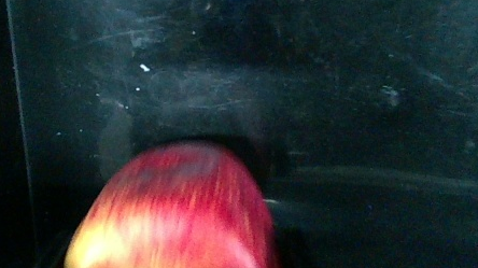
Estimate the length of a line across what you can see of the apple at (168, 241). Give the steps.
True size ≈ 6.3 cm
Endpoints: (71, 241), (275, 241)
Size in the image = 275 − 71 = 204 px
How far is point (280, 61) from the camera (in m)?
0.157
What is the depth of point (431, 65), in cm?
15.1
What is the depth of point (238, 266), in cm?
11.6
